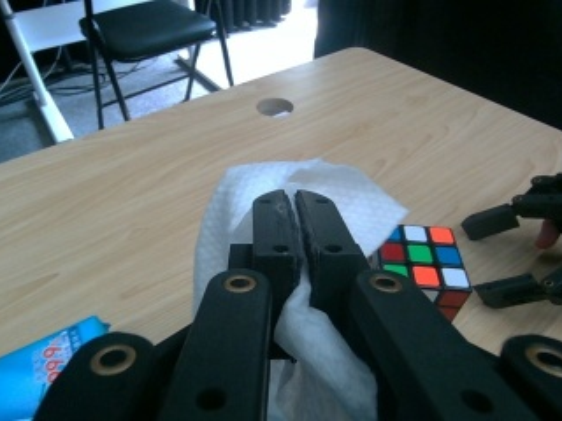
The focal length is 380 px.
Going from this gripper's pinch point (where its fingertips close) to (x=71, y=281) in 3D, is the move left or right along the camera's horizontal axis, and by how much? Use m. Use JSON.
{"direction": "left", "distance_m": 0.175}

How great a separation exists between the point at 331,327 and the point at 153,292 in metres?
0.249

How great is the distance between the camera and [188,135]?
0.456 metres

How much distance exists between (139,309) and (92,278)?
0.181 feet

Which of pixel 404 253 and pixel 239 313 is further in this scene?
pixel 404 253

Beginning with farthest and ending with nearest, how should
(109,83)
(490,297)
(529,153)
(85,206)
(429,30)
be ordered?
(109,83)
(429,30)
(529,153)
(85,206)
(490,297)

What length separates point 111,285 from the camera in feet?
0.986

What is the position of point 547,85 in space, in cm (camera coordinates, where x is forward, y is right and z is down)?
(115.4, 76.9, -36.5)

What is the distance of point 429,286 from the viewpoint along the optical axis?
24.6cm

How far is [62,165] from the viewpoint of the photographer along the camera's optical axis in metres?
0.406

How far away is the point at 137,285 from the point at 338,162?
0.247 metres

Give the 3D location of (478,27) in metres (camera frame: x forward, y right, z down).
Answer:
(1.252, 0.627, -0.586)

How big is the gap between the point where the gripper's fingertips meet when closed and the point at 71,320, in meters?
0.242

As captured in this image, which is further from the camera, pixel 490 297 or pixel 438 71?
pixel 438 71

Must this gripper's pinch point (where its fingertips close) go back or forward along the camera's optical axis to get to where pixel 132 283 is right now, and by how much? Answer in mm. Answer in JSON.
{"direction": "forward", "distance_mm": 190}

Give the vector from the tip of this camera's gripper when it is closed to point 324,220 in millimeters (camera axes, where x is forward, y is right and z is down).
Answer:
(-18, 8, -4)

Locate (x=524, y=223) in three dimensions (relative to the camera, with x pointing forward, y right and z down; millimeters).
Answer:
(371, 227, 12)

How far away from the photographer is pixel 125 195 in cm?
37.6

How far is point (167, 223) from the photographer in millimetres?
351

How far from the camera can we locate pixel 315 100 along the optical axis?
525 millimetres

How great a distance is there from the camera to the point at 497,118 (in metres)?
0.509

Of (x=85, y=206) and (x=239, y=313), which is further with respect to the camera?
(x=85, y=206)

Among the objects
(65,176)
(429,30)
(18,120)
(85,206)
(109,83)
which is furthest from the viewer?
(109,83)

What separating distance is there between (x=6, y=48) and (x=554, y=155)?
202.8 cm

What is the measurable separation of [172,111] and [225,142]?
0.103 meters

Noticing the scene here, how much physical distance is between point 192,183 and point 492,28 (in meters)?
1.233

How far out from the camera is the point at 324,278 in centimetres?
8.0
